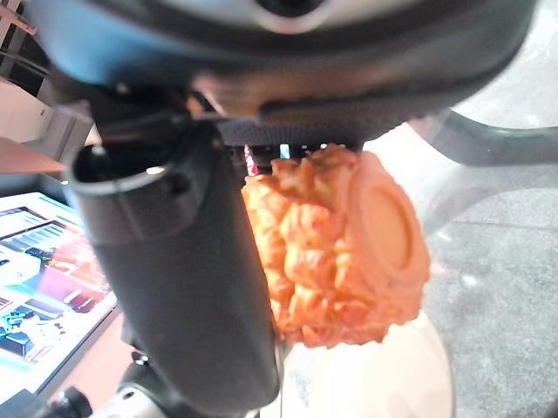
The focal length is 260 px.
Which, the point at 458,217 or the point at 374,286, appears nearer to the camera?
the point at 374,286

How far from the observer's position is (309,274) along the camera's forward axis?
86 millimetres

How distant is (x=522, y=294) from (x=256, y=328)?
0.587m

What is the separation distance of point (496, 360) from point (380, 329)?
1.746 ft

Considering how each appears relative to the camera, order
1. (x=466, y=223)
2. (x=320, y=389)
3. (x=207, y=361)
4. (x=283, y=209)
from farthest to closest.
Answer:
(x=466, y=223)
(x=320, y=389)
(x=283, y=209)
(x=207, y=361)

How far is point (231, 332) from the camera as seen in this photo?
0.066 m

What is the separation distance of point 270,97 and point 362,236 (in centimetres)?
6.0

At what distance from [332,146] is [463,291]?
586 millimetres

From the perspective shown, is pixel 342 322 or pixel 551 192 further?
pixel 551 192

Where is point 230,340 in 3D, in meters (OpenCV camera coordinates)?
(-0.012, 0.032, 0.068)

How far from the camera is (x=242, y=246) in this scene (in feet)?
0.208

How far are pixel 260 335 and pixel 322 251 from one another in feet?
0.108

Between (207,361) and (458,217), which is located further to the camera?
(458,217)

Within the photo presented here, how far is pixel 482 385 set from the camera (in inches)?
17.51

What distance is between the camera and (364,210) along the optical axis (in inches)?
3.71

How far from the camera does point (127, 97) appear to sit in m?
0.048

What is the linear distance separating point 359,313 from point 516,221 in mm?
605

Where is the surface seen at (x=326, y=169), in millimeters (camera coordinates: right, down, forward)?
(19, -18, 99)

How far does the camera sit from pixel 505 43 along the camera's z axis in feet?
0.139

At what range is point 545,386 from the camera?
0.384 m

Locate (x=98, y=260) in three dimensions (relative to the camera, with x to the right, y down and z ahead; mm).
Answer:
(-36, 9, 53)

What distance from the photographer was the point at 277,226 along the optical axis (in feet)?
0.313

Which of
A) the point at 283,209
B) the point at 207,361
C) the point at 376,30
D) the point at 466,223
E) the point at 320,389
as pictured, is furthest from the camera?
the point at 466,223
